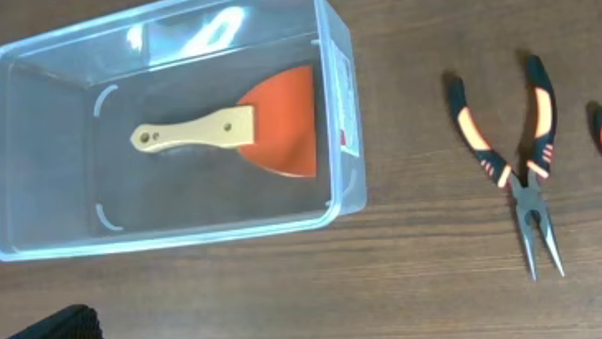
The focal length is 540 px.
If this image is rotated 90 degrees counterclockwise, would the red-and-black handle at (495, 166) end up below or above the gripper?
above
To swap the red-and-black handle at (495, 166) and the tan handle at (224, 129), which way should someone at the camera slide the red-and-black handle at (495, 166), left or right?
left
